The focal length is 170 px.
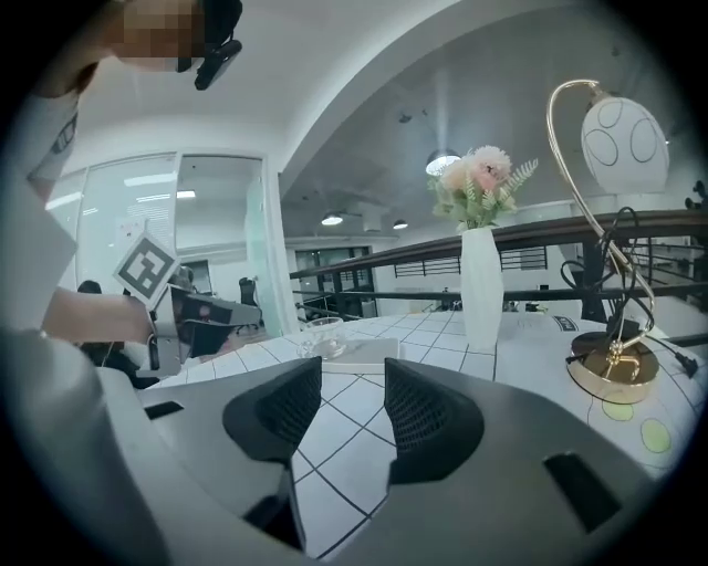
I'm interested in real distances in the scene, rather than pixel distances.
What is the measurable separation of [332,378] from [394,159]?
388.7 centimetres

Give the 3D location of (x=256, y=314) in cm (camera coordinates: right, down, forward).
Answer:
(-13.9, 4.8, 21.6)

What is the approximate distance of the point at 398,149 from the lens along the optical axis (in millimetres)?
2647

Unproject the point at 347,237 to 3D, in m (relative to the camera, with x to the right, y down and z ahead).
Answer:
(-0.188, -1.391, 5.231)

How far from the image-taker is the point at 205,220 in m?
3.035

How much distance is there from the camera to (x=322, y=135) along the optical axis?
1159mm

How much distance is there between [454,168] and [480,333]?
0.936ft

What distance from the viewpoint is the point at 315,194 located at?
3.999 meters

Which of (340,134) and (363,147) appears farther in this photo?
(363,147)

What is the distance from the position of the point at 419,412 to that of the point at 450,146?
405.6 cm

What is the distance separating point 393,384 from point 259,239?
213.3 cm

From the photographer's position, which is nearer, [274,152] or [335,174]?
[274,152]

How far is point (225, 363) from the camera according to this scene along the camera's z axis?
12.50 inches

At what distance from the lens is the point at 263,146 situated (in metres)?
1.458

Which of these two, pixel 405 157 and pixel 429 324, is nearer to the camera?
pixel 429 324

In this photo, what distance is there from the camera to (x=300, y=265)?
493.5 centimetres

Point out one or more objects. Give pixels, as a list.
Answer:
- cup (324,335)

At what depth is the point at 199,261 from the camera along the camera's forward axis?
3319 millimetres
